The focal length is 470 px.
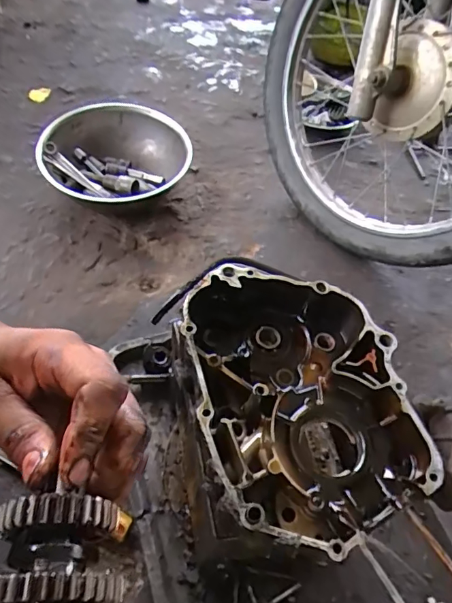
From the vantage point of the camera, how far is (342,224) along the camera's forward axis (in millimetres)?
823

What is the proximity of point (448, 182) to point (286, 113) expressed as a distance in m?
0.402

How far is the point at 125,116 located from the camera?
0.908 meters

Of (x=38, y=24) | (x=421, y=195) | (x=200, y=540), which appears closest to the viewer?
(x=200, y=540)

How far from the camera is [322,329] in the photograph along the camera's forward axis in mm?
471

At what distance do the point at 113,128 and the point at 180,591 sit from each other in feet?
2.542

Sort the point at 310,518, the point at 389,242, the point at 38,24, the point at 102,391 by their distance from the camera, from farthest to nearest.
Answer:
the point at 38,24
the point at 389,242
the point at 310,518
the point at 102,391

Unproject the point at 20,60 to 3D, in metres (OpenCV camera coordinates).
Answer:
(-0.495, -0.578, 1.141)

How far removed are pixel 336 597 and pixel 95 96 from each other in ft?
3.424

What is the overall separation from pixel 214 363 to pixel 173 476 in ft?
0.799

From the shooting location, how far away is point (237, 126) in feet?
3.463

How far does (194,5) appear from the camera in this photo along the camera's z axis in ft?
4.502

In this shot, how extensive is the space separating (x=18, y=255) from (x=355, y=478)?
0.655 m

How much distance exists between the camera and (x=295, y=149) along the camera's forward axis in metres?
0.861

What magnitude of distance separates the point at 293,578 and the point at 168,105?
3.102 ft

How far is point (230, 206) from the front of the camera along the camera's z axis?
35.57 inches

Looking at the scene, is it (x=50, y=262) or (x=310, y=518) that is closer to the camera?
(x=310, y=518)

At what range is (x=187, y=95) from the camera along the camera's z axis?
1104mm

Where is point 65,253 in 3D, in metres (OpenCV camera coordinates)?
(-0.270, -0.081, 0.797)

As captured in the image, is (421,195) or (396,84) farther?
(421,195)

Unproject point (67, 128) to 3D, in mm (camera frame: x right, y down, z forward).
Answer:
(-294, -320, 882)

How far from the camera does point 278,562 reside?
0.541 m
